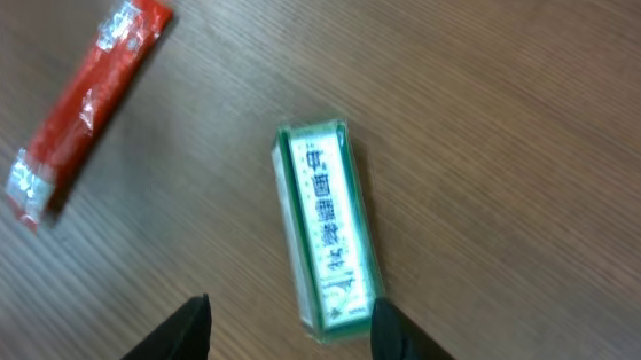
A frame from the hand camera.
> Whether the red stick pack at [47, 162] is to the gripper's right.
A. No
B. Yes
A
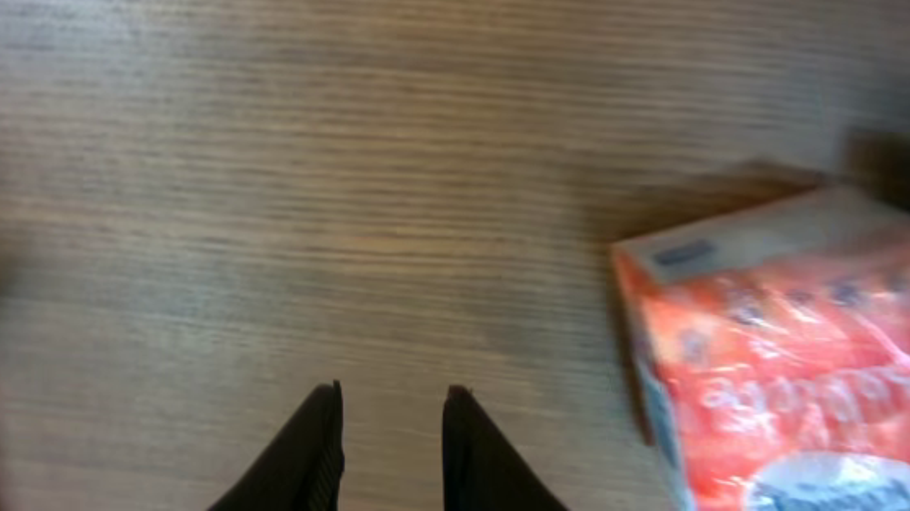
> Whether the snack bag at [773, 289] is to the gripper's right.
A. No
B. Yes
B
